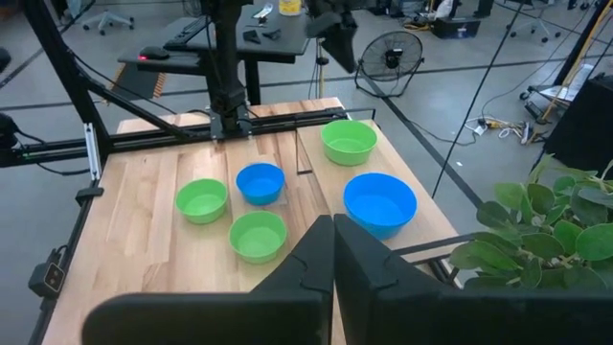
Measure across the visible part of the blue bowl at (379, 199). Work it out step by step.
True size ≈ 11.7 cm
Edges: (352, 179), (405, 222)
Apparent size = √((405 - 352)² + (222 - 179)²) = 68 px
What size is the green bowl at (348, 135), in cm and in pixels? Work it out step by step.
True size ≈ 11.1 cm
Edges: (324, 142), (375, 142)
Apparent size = 375 - 324 = 51 px
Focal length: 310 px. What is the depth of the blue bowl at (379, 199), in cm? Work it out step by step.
Distance = focal length · true size / apparent size = 310 · 11.7 / 68 = 53.3 cm
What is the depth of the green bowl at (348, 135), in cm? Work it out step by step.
Distance = focal length · true size / apparent size = 310 · 11.1 / 51 = 67.5 cm
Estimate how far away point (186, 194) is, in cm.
74.8
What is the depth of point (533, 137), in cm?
240.5
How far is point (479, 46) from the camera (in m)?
3.979
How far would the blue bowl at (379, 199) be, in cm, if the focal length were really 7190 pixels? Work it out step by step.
Distance = focal length · true size / apparent size = 7190 · 11.7 / 68 = 1237.1 cm
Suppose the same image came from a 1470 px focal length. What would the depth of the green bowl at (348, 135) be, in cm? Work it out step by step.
Distance = focal length · true size / apparent size = 1470 · 11.1 / 51 = 319.9 cm
